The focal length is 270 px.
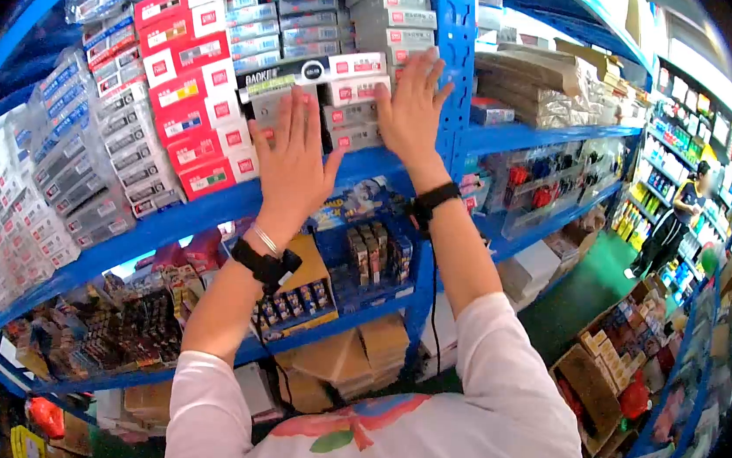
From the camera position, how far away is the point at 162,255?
0.548 meters

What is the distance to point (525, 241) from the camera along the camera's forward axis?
3.027 ft

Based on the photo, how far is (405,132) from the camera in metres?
0.340

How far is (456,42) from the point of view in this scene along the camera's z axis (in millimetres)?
330

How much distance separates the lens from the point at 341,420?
10.81 inches

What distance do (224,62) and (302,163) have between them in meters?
0.168

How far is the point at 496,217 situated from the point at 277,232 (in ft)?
2.795

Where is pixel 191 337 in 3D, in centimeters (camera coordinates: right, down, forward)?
(-22.0, 13.5, 26.8)

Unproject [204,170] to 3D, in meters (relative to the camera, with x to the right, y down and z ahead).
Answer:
(-0.213, -0.080, 0.305)

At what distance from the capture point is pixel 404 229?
27.11 inches

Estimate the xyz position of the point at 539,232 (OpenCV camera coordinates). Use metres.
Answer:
(0.721, 0.005, 0.956)

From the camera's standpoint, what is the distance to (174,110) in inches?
9.73

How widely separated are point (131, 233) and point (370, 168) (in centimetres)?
59.0

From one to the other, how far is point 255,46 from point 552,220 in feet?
3.978

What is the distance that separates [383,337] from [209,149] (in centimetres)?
80.4

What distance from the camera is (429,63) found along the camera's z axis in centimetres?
32.0

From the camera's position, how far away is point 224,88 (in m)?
0.265
